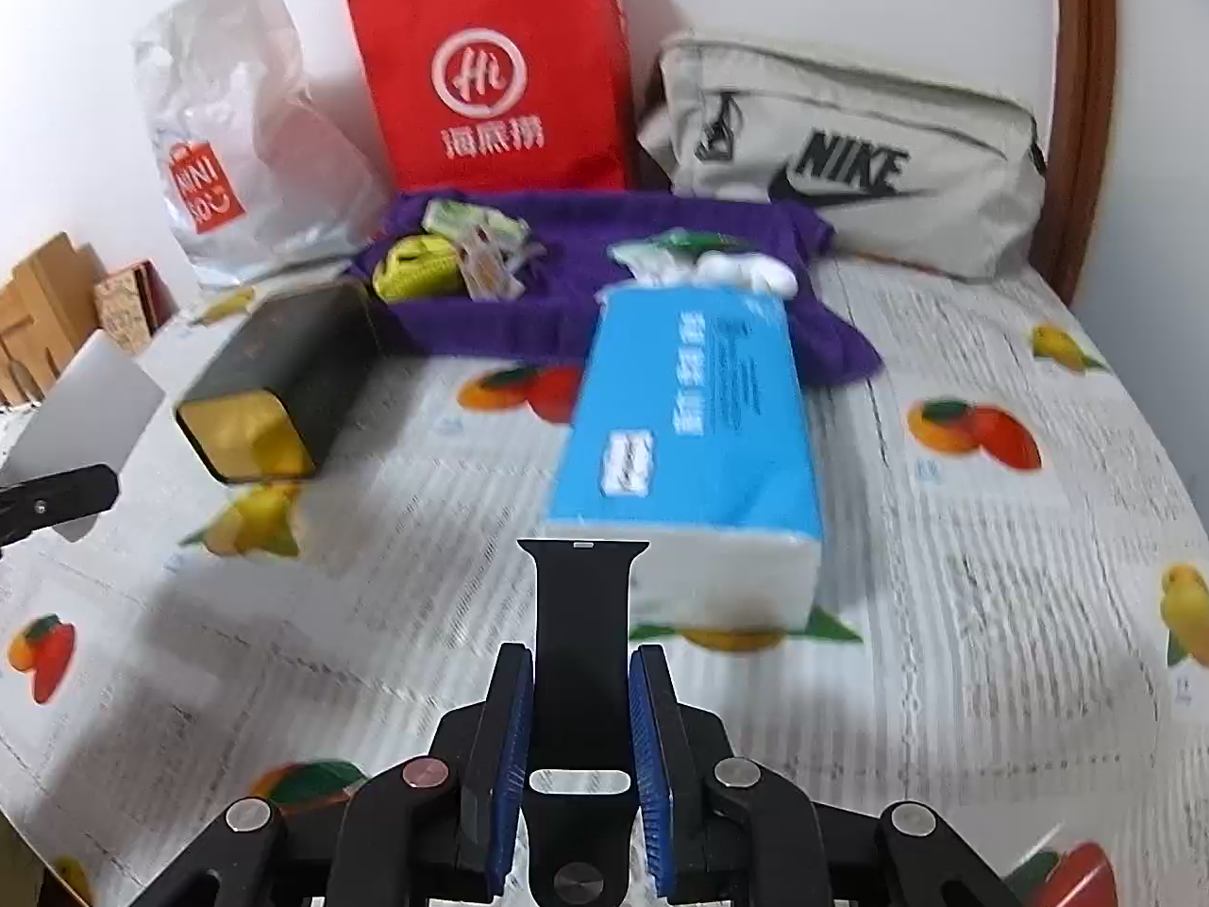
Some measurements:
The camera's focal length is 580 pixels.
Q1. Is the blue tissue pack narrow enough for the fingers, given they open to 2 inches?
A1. No

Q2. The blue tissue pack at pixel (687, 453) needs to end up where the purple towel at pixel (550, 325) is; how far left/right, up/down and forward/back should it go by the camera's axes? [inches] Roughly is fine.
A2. left by 2, up by 3, forward by 5

